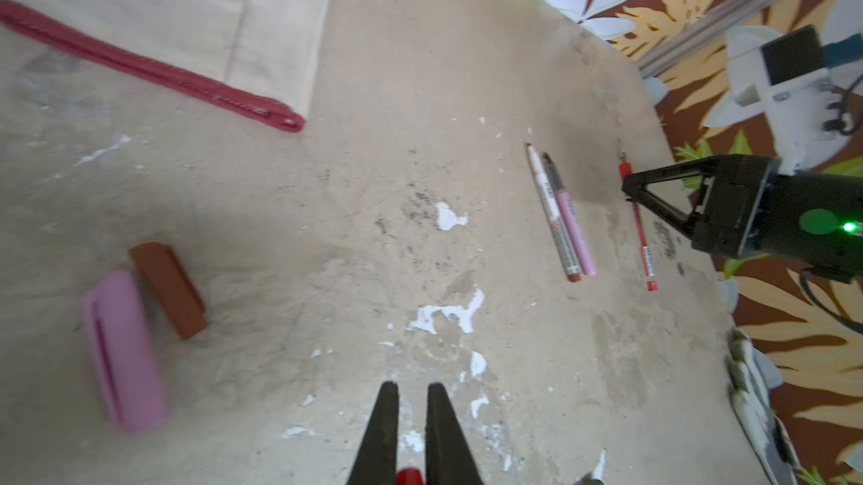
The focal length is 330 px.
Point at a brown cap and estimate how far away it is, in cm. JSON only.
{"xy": [168, 289], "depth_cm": 14.0}
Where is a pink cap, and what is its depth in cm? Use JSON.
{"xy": [122, 349], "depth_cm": 12.6}
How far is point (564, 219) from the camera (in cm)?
33.2
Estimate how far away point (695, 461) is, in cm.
33.7
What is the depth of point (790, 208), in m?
0.216
